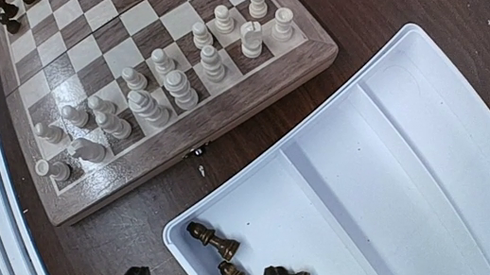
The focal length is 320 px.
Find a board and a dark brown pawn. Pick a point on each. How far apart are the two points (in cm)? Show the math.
Board: at (96, 21), depth ≈ 29.2 cm
Dark brown pawn: at (227, 248), depth ≈ 22.7 cm
Offset in the image plane ≈ 22.6 cm
Depth offset = 29.2 - 22.7 = 6.5 cm
Straight-line distance = √(offset in the image plane² + depth offset²) = √(22.6² + 6.5²) = 23.5 cm
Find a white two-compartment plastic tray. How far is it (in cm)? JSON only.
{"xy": [374, 199], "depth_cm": 22.9}
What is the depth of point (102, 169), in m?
0.25
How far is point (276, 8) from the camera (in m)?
0.27
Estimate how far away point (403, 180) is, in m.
0.23
